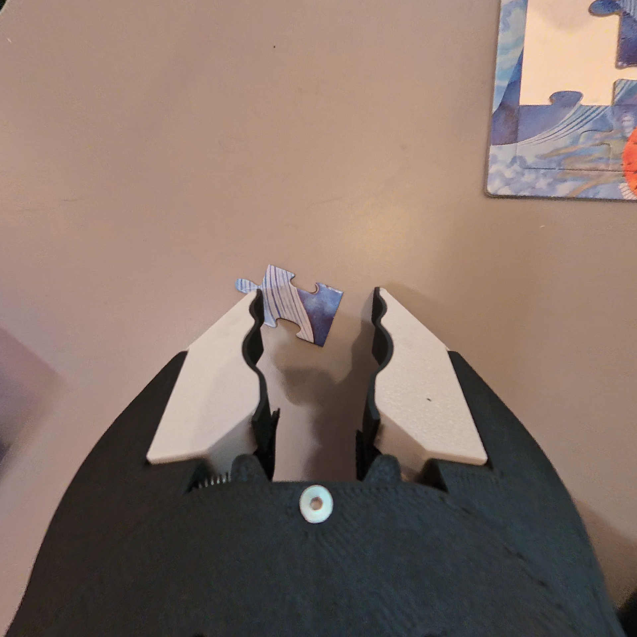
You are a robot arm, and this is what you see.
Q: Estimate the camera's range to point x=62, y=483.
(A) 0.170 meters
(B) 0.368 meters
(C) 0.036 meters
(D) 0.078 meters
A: (A)
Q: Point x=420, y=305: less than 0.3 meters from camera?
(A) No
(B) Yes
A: (B)
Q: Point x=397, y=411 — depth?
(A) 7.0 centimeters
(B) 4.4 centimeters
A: (A)
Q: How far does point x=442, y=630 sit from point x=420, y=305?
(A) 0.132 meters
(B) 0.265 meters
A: (A)
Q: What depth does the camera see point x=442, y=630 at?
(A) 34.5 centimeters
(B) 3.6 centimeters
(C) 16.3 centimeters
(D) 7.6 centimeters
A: (B)
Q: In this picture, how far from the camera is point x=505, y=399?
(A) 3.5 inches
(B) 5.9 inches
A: (B)
